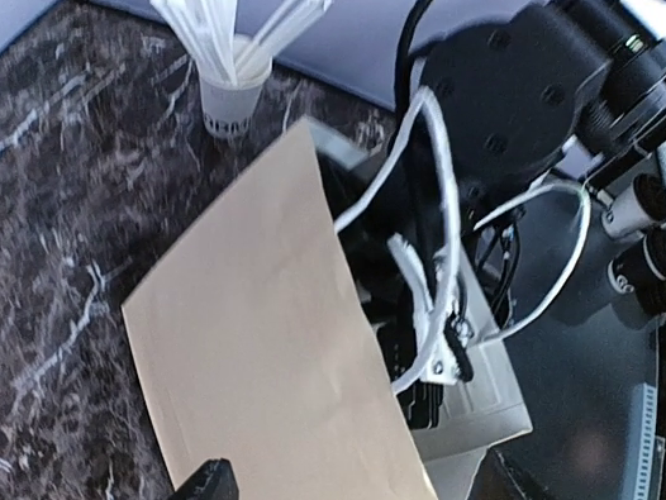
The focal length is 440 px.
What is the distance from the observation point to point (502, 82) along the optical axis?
5.41 inches

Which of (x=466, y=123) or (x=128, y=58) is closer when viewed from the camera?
(x=466, y=123)

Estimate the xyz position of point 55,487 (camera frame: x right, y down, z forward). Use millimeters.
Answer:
(-279, 236, 327)

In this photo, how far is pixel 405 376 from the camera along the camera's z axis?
0.616 feet

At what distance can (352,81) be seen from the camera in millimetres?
691

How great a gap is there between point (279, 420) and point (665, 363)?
0.749m

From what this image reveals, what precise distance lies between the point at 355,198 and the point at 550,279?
488 millimetres

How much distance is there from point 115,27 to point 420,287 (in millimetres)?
660

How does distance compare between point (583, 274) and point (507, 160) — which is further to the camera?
point (583, 274)

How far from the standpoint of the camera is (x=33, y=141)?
1.524 feet

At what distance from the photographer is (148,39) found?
0.581 meters

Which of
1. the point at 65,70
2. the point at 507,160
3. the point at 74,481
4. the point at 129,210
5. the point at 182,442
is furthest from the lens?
the point at 65,70

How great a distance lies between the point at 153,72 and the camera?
55.8 centimetres

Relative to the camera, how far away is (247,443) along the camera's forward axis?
0.233 meters

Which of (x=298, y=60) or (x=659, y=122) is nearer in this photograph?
(x=659, y=122)

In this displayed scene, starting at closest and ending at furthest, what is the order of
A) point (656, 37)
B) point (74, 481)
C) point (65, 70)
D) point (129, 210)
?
point (656, 37)
point (74, 481)
point (129, 210)
point (65, 70)

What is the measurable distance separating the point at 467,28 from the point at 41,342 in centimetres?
46.7

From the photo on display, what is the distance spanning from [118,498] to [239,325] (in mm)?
279

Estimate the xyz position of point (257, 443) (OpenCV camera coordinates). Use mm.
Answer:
(-43, 108, 224)

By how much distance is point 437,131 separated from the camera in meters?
0.145

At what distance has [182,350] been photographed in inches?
11.27

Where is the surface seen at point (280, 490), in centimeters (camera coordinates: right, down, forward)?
(-2.9, 13.0, 21.1)

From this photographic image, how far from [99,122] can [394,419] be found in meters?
0.532
